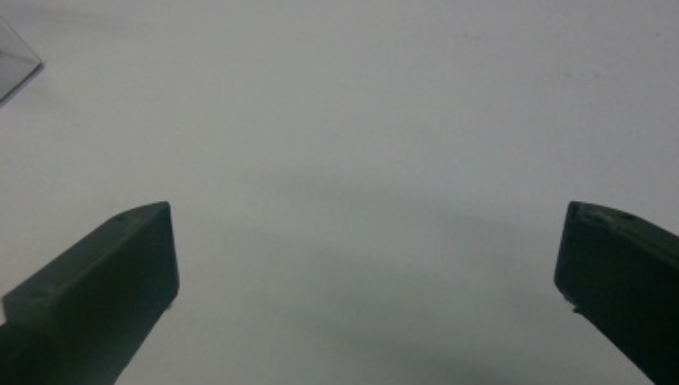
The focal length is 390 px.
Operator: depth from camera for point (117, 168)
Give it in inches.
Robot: about 7.4 in
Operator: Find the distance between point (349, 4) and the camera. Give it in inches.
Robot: about 9.2 in
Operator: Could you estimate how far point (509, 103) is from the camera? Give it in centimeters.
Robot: about 17.8 cm
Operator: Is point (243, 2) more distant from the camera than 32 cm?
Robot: no
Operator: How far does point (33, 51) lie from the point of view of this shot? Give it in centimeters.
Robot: about 25.0 cm
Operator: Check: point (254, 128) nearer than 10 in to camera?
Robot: yes
